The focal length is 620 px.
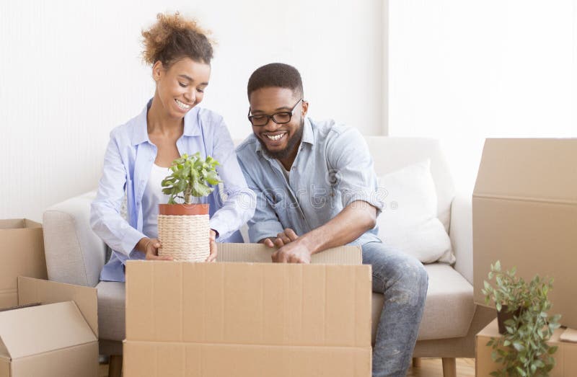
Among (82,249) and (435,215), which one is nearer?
(82,249)

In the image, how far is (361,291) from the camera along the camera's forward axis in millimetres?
1105

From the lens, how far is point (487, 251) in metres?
1.59

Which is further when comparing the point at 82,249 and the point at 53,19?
the point at 53,19

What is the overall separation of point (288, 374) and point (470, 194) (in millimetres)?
1467

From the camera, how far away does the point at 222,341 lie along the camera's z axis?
1128 mm

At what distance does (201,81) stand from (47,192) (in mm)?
1047

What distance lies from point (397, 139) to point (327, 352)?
4.74ft

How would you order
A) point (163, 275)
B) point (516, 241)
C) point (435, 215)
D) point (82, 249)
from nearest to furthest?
point (163, 275)
point (516, 241)
point (82, 249)
point (435, 215)

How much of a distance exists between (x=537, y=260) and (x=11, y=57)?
6.78 feet

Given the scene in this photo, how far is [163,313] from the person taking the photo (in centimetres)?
113

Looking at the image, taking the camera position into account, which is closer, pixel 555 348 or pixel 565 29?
pixel 555 348

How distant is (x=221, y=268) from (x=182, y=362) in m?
0.18

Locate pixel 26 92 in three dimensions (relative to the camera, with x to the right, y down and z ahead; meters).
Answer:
(-1.04, -0.38, 2.47)

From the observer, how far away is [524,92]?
2.64 meters

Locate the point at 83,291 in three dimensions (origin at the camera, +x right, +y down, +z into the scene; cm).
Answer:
(-57, 28, 171)

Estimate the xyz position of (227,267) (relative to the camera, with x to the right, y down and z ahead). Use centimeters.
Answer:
(-11, 14, 112)

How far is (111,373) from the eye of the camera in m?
1.89

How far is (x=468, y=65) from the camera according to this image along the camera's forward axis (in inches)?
104

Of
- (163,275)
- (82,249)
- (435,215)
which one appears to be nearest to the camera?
(163,275)

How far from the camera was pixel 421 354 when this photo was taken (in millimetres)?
1865

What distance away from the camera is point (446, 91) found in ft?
8.66

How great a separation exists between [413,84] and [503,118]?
1.34 feet
